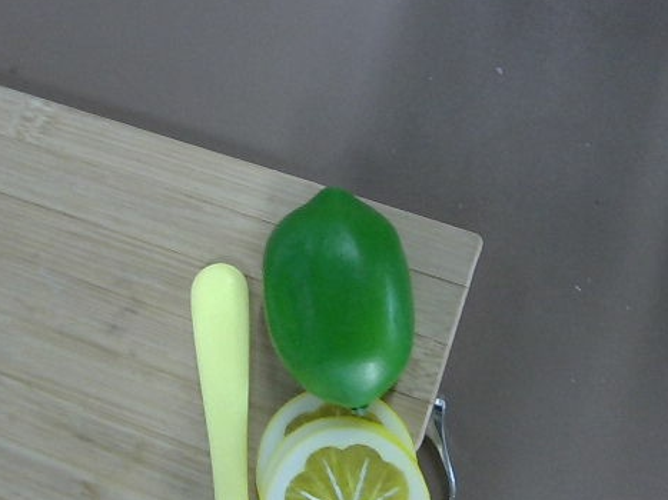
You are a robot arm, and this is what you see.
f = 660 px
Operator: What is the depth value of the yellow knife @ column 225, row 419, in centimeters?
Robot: 24
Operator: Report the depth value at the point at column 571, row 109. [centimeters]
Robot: 26
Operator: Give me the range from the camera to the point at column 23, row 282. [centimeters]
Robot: 27
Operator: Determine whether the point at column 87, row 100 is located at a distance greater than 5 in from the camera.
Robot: yes
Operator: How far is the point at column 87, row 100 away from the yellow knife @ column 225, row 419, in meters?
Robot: 0.15
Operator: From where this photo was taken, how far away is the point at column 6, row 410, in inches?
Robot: 10
